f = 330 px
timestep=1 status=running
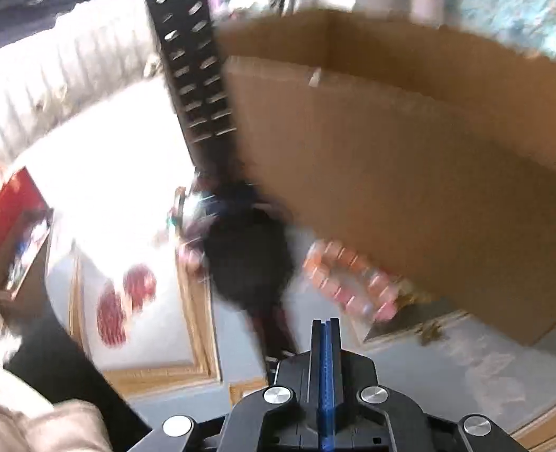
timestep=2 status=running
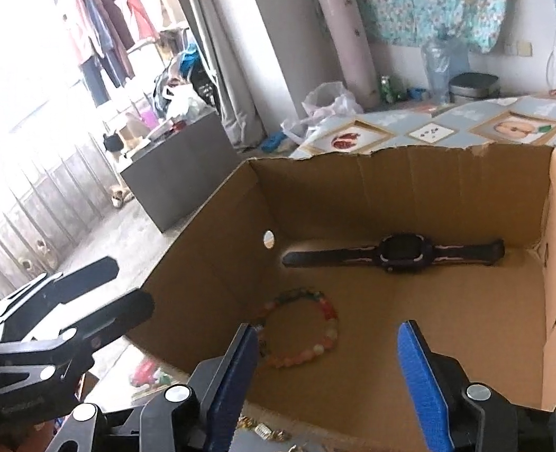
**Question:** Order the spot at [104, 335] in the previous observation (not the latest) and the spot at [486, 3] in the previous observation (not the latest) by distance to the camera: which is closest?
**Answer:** spot at [104, 335] in the previous observation (not the latest)

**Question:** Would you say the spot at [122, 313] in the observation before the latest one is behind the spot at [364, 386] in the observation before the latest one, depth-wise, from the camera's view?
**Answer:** yes

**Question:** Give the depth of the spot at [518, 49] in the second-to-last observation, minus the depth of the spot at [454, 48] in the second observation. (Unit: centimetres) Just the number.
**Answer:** -129.6

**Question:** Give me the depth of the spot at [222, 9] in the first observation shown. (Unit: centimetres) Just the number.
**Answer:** 148.1

